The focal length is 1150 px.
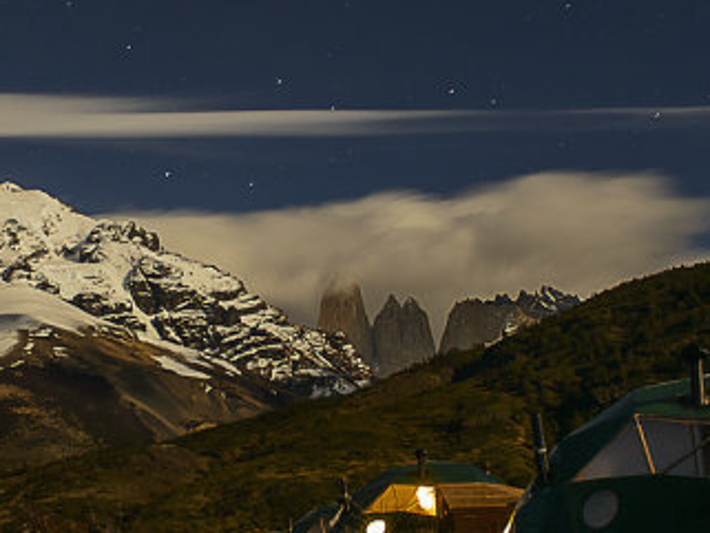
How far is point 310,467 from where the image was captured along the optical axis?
74679 mm

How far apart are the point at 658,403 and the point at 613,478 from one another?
4.71ft

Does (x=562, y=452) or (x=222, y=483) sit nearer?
(x=562, y=452)

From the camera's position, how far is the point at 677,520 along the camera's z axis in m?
15.6

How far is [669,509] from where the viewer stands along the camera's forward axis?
1574cm

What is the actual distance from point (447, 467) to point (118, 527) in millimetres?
27202

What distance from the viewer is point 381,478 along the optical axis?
4036 centimetres

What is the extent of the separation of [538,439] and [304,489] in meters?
49.2

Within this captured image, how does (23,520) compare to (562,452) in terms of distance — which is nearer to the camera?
(562,452)

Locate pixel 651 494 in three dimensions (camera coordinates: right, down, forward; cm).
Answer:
(414, 319, 1605)

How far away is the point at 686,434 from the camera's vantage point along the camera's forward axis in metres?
16.3

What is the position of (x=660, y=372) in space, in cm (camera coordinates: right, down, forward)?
(2113, 736, 7949)

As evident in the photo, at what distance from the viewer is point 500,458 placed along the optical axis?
6481cm

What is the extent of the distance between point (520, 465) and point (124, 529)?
21.5 m

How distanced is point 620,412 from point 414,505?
69.7ft

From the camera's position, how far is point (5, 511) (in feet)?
255

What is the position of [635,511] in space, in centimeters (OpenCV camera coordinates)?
(392, 343, 1603)

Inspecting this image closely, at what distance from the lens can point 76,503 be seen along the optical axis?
7679 centimetres

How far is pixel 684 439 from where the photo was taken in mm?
16265

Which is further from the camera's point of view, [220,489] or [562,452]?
[220,489]

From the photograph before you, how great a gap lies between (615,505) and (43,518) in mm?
49495
